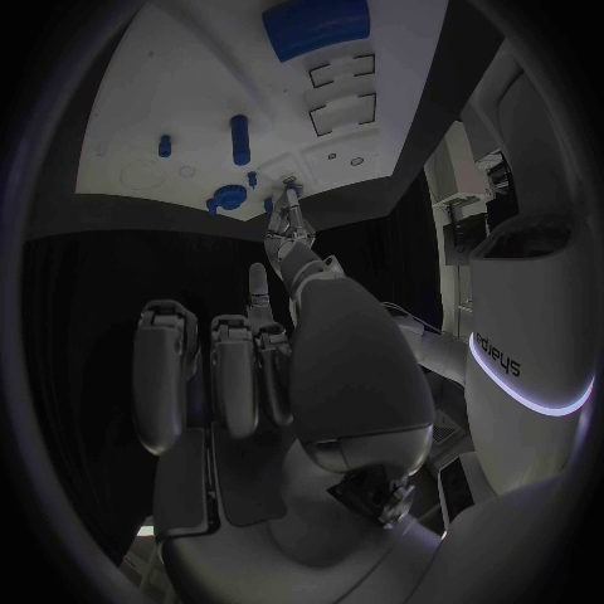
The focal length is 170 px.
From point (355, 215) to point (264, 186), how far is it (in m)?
0.45

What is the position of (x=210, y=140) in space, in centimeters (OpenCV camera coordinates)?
(-9.5, -14.1, 14.0)

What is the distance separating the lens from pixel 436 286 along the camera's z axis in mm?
1081

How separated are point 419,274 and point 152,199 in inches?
58.85

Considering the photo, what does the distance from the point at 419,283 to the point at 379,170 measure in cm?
115.0

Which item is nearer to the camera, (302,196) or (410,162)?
(410,162)

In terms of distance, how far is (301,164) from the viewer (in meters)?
0.24

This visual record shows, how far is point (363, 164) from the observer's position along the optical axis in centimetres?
25.3

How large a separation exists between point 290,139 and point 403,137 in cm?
17.3

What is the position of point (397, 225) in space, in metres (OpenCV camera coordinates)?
(0.751, -0.451, 1.097)

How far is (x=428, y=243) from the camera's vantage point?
1052 mm

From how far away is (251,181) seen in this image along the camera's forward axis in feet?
0.81

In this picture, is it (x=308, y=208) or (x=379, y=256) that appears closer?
(x=308, y=208)

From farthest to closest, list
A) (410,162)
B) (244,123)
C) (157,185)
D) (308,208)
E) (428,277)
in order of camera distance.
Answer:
(428,277), (308,208), (410,162), (157,185), (244,123)

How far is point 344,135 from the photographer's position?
183mm

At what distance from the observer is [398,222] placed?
108.9cm

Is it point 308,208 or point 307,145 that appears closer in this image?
point 307,145

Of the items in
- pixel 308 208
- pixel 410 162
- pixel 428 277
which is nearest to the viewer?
pixel 410 162

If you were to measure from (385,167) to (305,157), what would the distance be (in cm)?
17.6

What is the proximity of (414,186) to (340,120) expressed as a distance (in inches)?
52.25

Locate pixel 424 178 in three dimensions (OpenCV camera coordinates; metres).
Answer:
(1.009, -0.778, 0.979)

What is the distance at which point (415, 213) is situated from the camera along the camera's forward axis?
1.04 metres

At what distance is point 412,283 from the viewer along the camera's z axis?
1.13 meters
